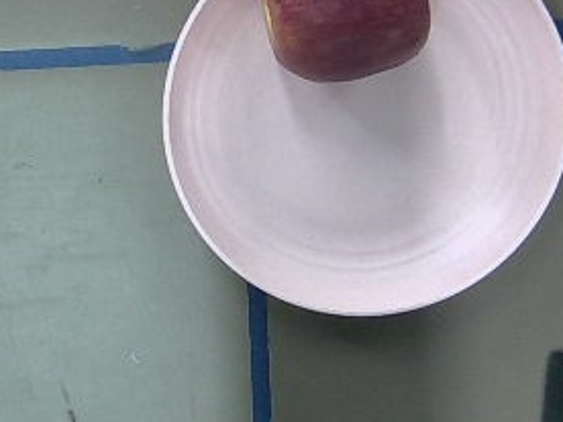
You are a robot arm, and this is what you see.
Give me the range from the camera to the point at <115, 141>.
=> Somewhere near 0.475 m.
which one is more distant the point at <421, 78> or the point at <290, 17>
=> The point at <421, 78> is the more distant one.
How far is the point at <115, 141> to the point at <421, 78>?
=> 0.157 m or so.
What depth does the camera see the point at <539, 54> at?
=> 0.465 m or so.
What's the depth of the point at <557, 378> in this frame?
=> Approximately 0.143 m.
